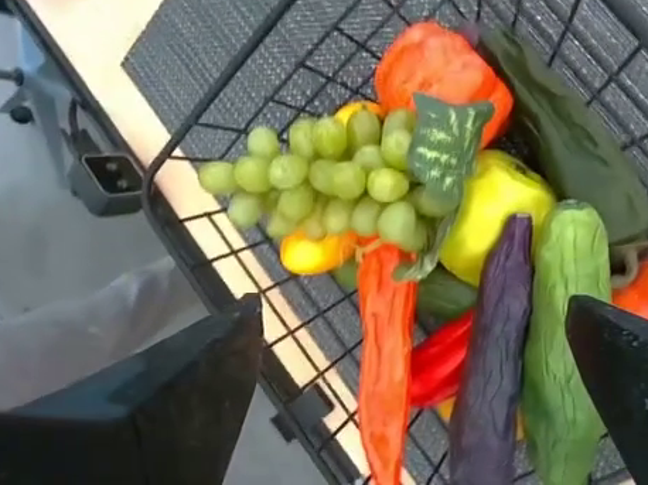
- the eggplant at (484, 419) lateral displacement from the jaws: right: 1.6 inches
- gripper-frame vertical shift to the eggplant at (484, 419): down: 4.0 inches
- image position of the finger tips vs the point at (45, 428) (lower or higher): higher
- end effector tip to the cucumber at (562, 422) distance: 5.4 inches
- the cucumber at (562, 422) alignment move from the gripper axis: right: 2.9 inches, then down: 3.8 inches
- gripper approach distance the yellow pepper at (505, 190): 5.0 inches
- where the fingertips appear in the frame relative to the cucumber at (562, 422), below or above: above
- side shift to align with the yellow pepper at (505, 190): right: 2.1 inches
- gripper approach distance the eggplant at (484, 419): 3.0 inches
